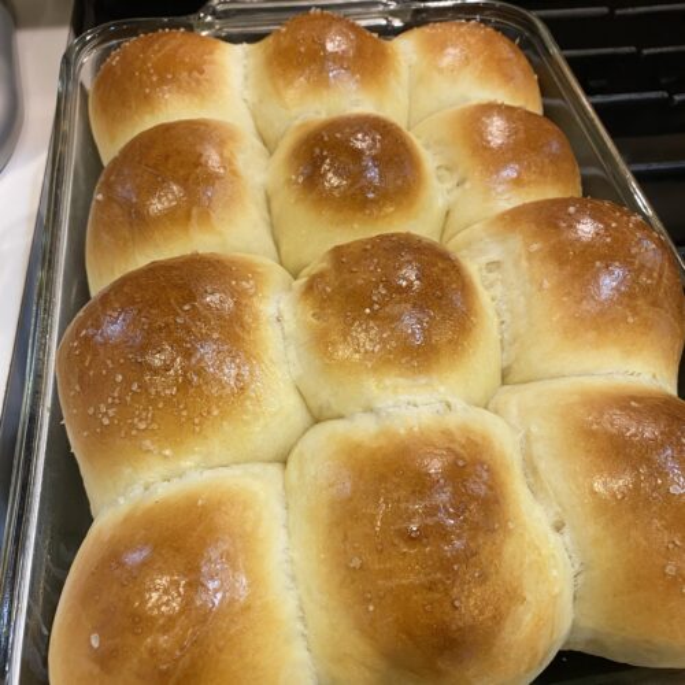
the dinner roll near column 180, row 373 z-depth ... 33 centimetres.
depth at point column 373, row 371 ... 33 centimetres.
depth at point column 207, row 374 ... 33 centimetres.
point column 556, row 328 depth value ... 35 centimetres.
